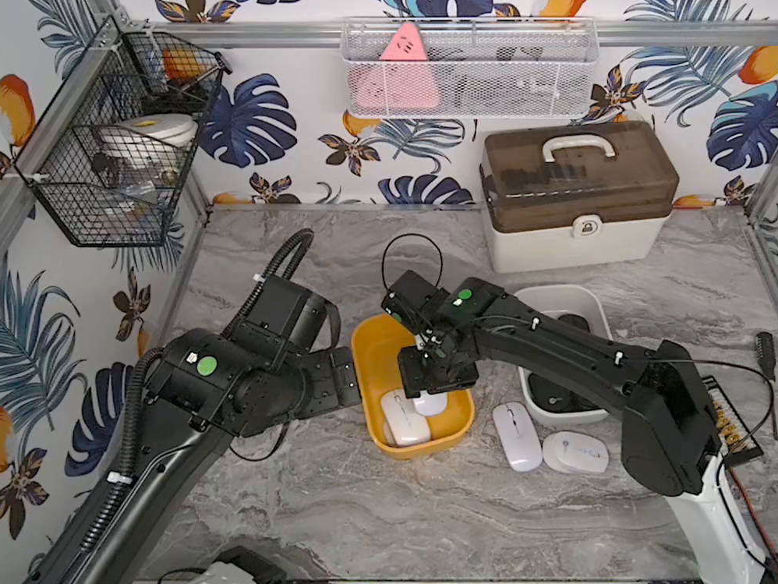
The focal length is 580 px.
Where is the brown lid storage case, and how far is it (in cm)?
(599, 191), 96.8 cm
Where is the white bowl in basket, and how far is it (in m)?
(178, 130), 0.837 m
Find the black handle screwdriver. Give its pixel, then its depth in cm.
(766, 340), 100.4 cm
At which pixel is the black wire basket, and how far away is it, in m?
(113, 153), 0.821 m
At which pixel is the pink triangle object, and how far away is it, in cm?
(403, 81), 88.7 cm
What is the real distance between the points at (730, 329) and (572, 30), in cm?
59.1
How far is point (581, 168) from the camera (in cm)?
99.5
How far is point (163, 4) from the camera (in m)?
0.923
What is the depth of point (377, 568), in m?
0.803
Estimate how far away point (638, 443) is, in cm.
53.3
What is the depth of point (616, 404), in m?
0.542
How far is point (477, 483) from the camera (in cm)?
87.6
